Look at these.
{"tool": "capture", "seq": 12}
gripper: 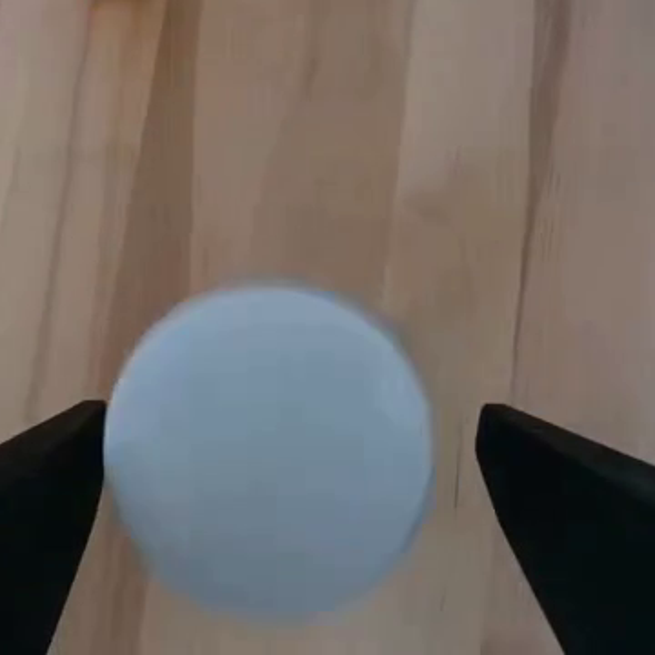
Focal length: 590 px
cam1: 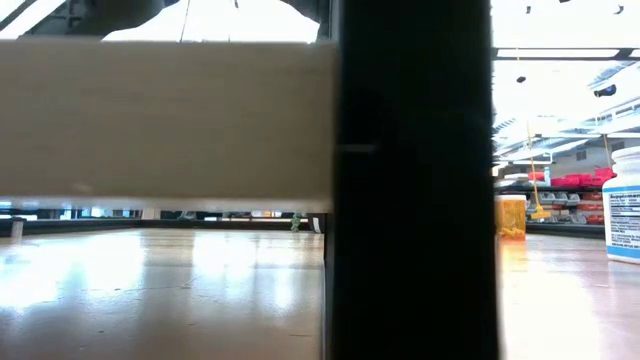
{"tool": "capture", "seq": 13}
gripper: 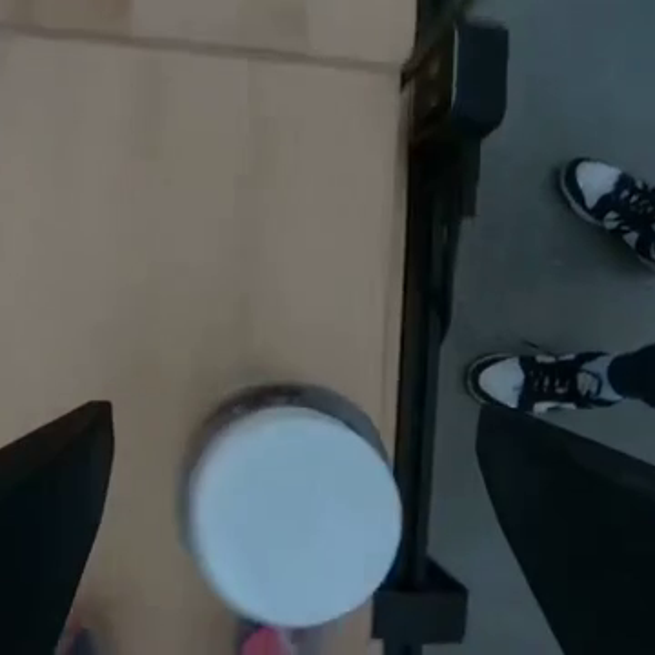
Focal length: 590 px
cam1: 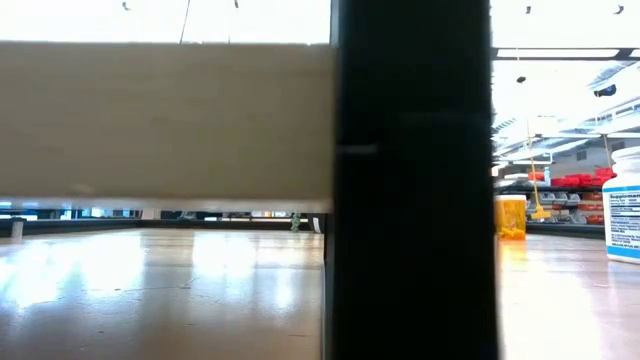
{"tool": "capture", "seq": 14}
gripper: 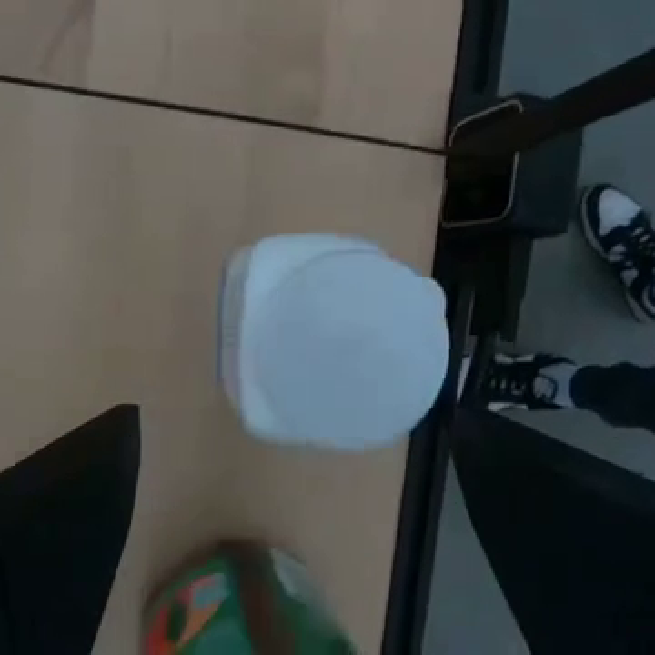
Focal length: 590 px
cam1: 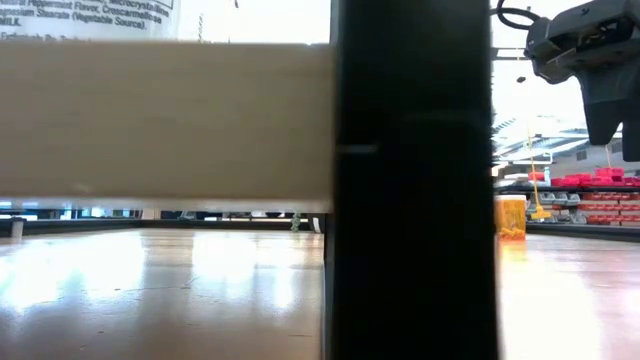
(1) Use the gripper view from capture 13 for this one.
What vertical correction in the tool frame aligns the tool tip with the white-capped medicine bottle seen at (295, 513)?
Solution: Down 3.6 cm
